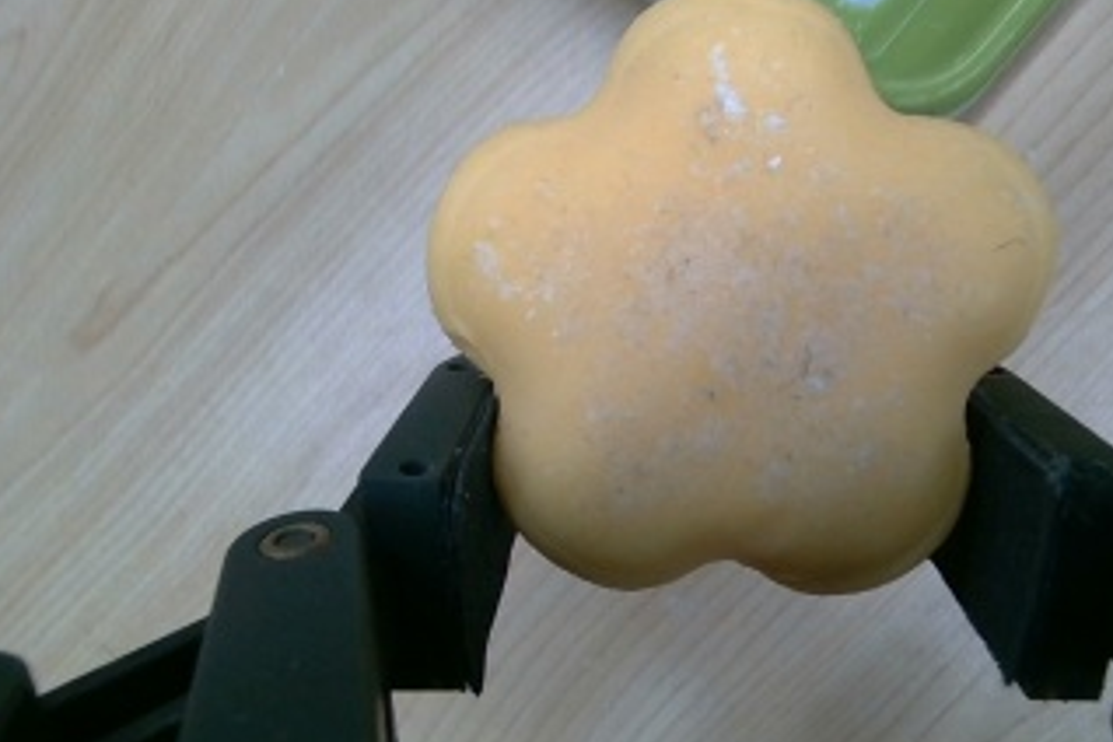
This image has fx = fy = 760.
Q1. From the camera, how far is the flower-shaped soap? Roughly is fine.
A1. 8 cm

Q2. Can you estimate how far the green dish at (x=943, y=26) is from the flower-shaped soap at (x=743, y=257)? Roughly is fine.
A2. 10 cm

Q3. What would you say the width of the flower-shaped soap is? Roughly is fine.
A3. 6 cm

